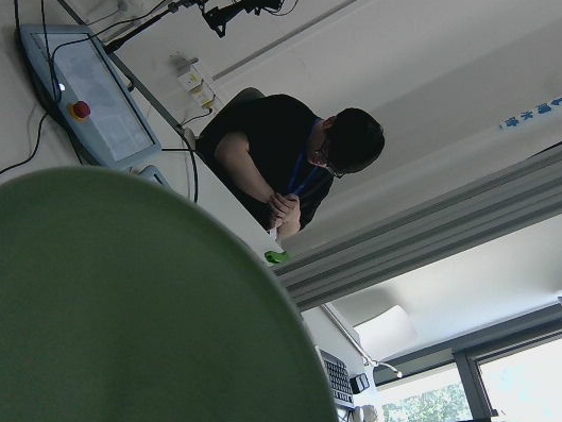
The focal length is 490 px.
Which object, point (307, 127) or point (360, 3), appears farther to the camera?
point (360, 3)

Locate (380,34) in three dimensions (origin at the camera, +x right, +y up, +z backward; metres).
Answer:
(0.492, 0.870, -2.386)

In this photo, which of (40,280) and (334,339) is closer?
(40,280)

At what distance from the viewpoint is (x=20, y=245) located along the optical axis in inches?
7.84

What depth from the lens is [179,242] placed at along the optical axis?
20.3 cm

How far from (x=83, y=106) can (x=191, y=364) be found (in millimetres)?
794

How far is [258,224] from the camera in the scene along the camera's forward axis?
1.507 meters

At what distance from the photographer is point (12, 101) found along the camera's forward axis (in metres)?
0.818

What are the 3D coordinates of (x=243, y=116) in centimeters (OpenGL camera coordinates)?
(-12.2, 31.1, -161.9)

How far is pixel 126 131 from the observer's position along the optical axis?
3.360 feet

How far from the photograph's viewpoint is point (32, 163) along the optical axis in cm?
80.4

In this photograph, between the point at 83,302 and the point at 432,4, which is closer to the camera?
the point at 83,302

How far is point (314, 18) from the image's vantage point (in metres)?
2.310

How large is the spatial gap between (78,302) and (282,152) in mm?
1477

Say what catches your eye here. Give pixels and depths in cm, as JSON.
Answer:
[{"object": "plate", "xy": [123, 321], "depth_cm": 20.4}]

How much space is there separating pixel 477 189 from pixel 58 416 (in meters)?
0.395

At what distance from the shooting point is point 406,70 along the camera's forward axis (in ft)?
8.351

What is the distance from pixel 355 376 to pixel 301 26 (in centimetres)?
159.3
